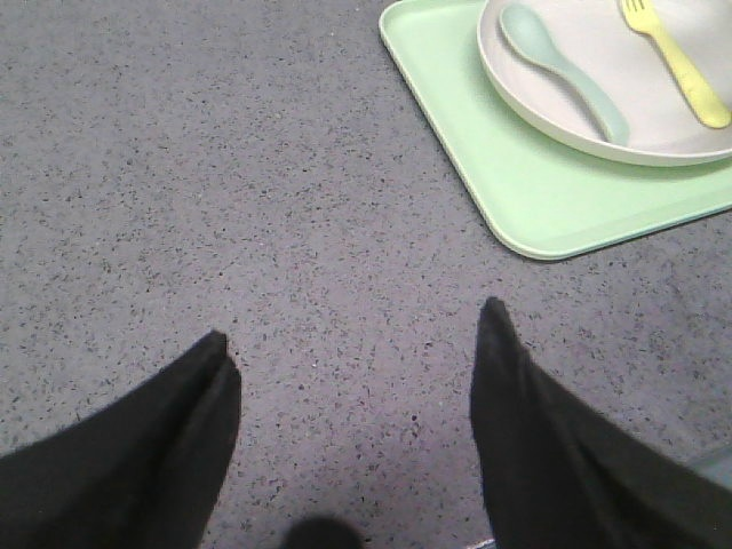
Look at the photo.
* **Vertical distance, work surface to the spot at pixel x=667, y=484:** 0.210 m
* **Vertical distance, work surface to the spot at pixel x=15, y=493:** 0.213 m
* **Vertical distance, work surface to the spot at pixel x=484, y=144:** 0.000 m
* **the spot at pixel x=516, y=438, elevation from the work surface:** 0.184 m
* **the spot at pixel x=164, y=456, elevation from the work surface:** 0.196 m
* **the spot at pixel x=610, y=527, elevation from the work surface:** 0.207 m
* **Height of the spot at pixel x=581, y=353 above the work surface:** 0.000 m
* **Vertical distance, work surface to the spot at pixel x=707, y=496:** 0.211 m
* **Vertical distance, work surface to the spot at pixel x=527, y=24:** 0.024 m
